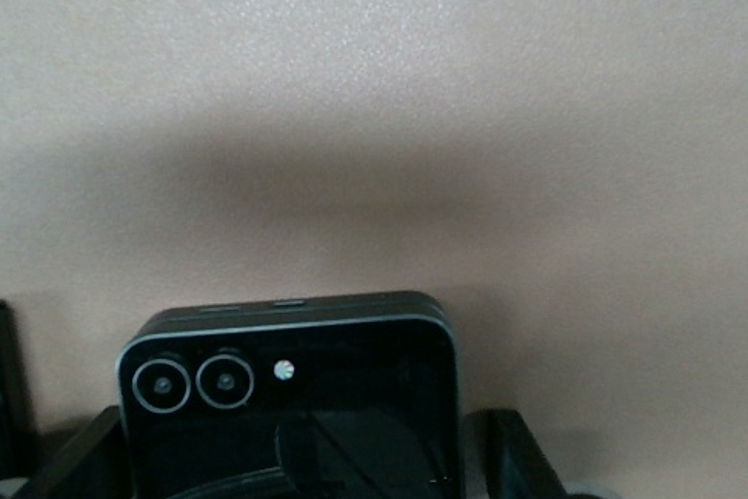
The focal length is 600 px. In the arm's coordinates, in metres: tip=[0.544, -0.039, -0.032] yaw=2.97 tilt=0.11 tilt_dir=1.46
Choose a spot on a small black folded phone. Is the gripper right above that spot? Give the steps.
Small black folded phone: pixel (293, 427)
Where the gripper would land: (310, 418)
Offset right in the picture ~ -0.001 m
Offset up in the picture ~ 0.022 m
Picture right, in the arm's axes = (cos(yaw), sin(yaw)) = (cos(2.97), sin(2.97)) = (-0.985, 0.171)
Picture up, in the arm's axes = (-sin(yaw), cos(yaw)) = (-0.171, -0.985)
Move = offset right * picture right + offset up * picture up = -0.001 * (-0.985, 0.171) + 0.022 * (-0.171, -0.985) = (-0.003, -0.022) m
Goal = tip + move = (0.544, -0.039) + (-0.003, -0.022) = (0.541, -0.061) m
Length of the move = sqrt((-0.003)**2 + (-0.022)**2) = 0.022 m
Lined up (within 0.02 m)? 0.022 >= 0.02, so no
